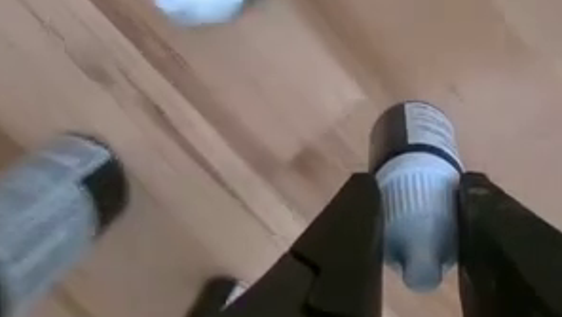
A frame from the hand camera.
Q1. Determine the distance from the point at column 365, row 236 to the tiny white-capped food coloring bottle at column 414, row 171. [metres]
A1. About 0.028m.

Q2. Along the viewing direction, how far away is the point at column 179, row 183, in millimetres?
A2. Depth: 205mm.

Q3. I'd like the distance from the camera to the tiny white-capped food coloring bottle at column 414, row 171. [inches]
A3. The depth is 4.1in.

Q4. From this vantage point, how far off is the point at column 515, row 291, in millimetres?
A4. Approximately 68mm.

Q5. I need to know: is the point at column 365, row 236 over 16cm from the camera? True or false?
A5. false

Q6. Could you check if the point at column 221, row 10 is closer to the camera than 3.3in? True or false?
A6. false

